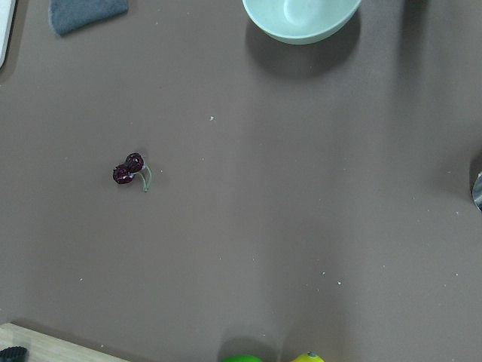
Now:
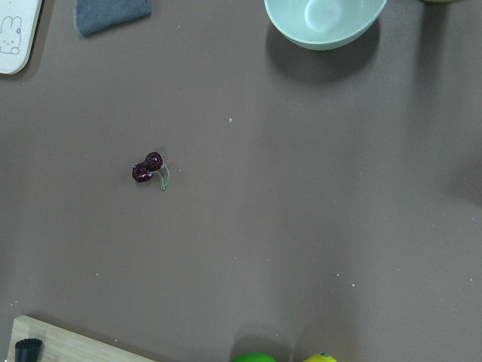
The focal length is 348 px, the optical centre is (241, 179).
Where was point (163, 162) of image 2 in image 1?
[144, 163]
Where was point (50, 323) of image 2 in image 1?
[35, 330]
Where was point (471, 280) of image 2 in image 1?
[456, 274]
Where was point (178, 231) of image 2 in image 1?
[161, 233]
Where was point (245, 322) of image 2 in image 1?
[231, 323]
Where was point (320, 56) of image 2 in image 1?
[301, 51]
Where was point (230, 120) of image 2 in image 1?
[212, 118]
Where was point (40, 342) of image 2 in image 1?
[24, 349]
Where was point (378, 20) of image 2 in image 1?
[358, 13]
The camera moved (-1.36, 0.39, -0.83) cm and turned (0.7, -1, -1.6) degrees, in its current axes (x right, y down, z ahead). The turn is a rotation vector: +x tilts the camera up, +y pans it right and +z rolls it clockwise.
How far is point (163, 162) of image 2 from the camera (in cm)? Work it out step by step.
Match in image 1: (144, 163)
Lens distortion: small
Corrected for the turn = (144, 163) rotated by (-0.7, 1, 1.6) degrees = (151, 165)
Parallax in x = 151 - 163 = -12 px
Pixels from centre = 151 - 241 = -90 px
Depth = (focal length * move right - pixels from centre * move ahead) / parallax = (348 * (-1.36) - (-90) * (-0.83)) / (-12) = (-473.28 - 74.7) / (-12) = -547.98 / (-12) = 45.7 cm
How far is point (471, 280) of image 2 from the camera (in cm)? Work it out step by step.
Match in image 1: (456, 274)
Lens distortion: small
Corrected for the turn = (456, 274) rotated by (-0.7, 1, 1.6) degrees = (462, 286)
Parallax in x = 462 - 471 = -9 px, too small to triangulate
Estimated depth ≈ 35.8 cm
